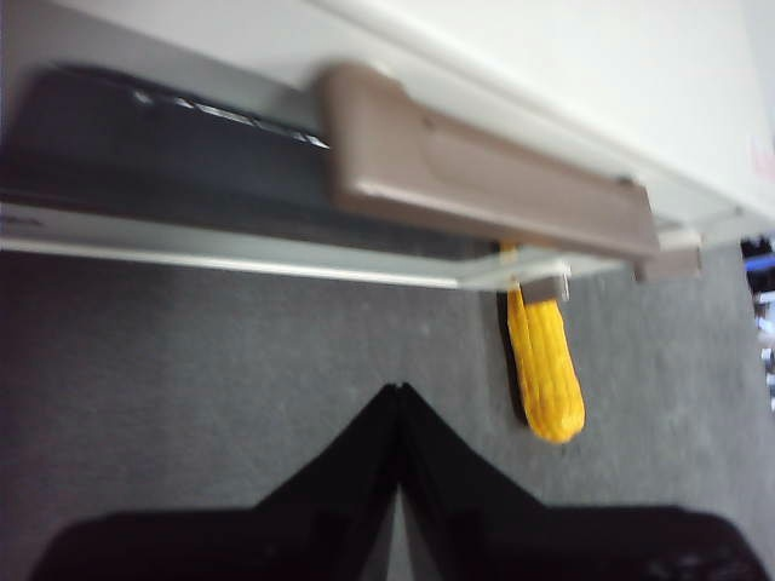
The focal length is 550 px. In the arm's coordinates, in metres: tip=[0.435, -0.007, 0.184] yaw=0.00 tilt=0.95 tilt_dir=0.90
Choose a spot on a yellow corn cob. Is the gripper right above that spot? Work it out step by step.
Yellow corn cob: at (550, 387)
Spot straight below the gripper: (149, 452)
Error right in the image ≈ 0.269 m
Error up in the image ≈ 0.052 m
Image right, in the arm's axes = (cos(yaw), sin(yaw)) = (cos(0.00), sin(0.00)) = (1.000, 0.000)
Image up, in the arm's axes = (-sin(yaw), cos(yaw)) = (0.000, 1.000)
Move = error right × image right + error up × image up = 0.269 × (1.000, 0.000) + 0.052 × (0.000, 1.000) = (0.269, 0.052) m
Goal = tip + move = (0.435, -0.007) + (0.269, 0.052) = (0.704, 0.045) m
Distance to move = √(0.269² + 0.052²) = 0.274 m
Lined up (within 0.02 m)? 0.274 ≥ 0.02, so no
